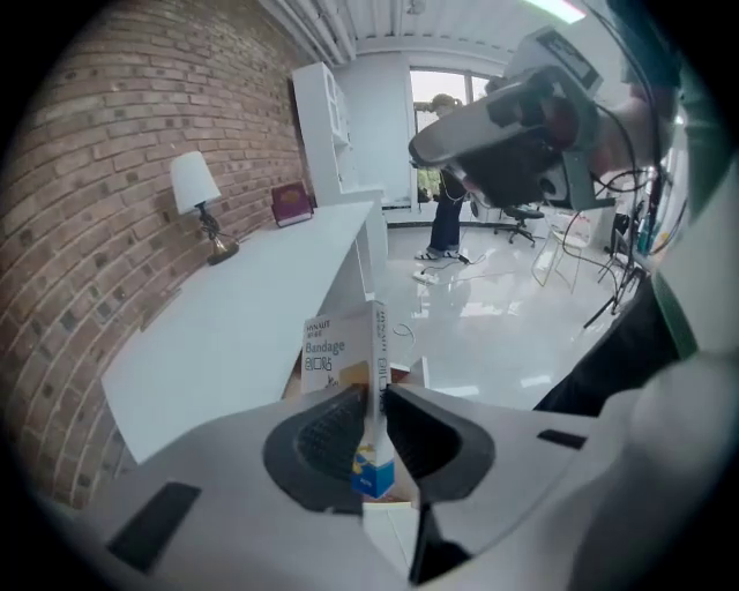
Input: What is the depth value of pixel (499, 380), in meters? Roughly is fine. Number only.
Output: 0.78
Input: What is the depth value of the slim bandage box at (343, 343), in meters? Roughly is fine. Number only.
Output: 0.12
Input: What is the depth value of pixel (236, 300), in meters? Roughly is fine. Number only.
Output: 0.30
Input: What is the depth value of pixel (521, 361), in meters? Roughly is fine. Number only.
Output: 0.83
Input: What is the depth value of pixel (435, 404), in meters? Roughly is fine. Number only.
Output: 0.07
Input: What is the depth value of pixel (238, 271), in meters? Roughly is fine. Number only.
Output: 0.40
